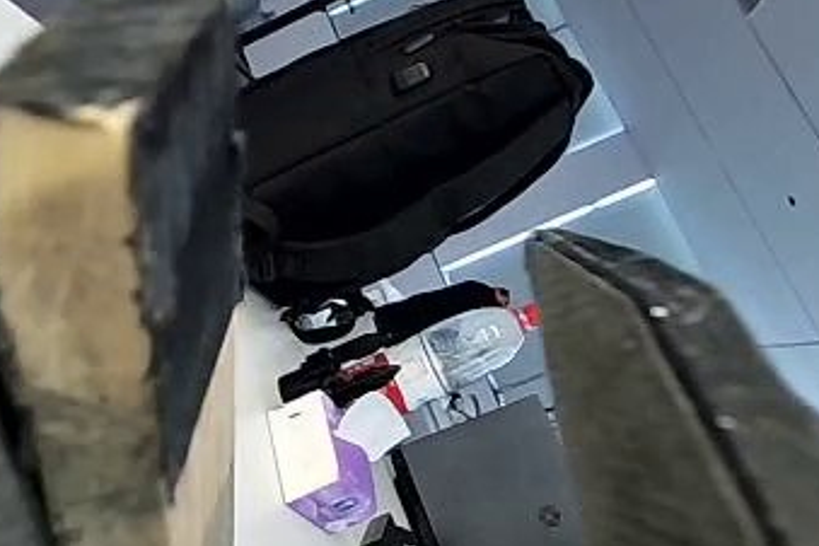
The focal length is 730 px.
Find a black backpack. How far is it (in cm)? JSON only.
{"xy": [390, 138], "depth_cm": 78.0}
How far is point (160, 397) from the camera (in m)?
0.064
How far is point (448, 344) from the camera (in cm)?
92.5
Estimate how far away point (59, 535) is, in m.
0.071
